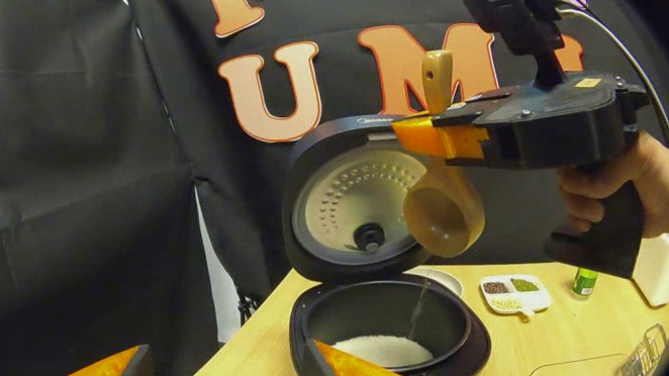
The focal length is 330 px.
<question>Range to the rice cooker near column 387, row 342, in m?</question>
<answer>Around 0.458 m.</answer>
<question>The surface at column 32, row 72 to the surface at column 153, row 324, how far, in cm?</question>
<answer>Around 92.5 cm.</answer>
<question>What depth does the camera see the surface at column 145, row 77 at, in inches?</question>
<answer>Around 35.8 in.</answer>
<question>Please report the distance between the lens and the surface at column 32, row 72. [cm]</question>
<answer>Around 47.2 cm.</answer>
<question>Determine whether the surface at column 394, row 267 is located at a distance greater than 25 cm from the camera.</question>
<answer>Yes.</answer>
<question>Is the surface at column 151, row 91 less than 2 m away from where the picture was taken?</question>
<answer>Yes.</answer>
